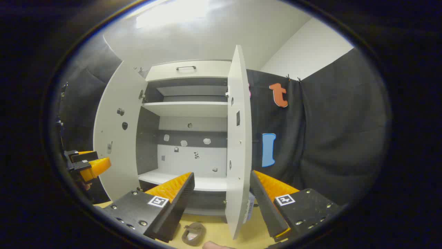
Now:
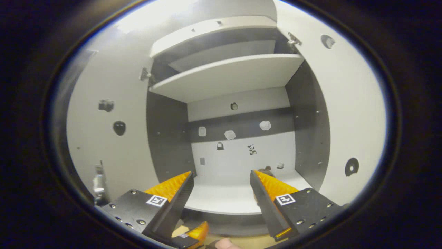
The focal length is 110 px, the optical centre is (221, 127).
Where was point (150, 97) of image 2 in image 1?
[141, 109]
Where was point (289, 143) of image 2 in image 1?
[222, 155]
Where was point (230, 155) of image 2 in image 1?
[182, 157]
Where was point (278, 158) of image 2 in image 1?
[213, 164]
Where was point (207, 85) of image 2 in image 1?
[175, 110]
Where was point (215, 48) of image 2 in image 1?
[187, 86]
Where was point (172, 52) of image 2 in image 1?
[161, 83]
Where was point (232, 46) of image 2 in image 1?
[198, 86]
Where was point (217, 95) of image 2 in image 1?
[181, 115]
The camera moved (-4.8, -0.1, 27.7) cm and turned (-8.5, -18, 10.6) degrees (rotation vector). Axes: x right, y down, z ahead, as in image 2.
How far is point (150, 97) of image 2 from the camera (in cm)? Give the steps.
Same point in image 1: (141, 109)
Lens distortion: too large to triangulate
Depth ≈ 30.6 cm
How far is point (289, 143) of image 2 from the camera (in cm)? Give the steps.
Same point in image 1: (222, 155)
Lens distortion: too large to triangulate
Depth ≈ 42.6 cm
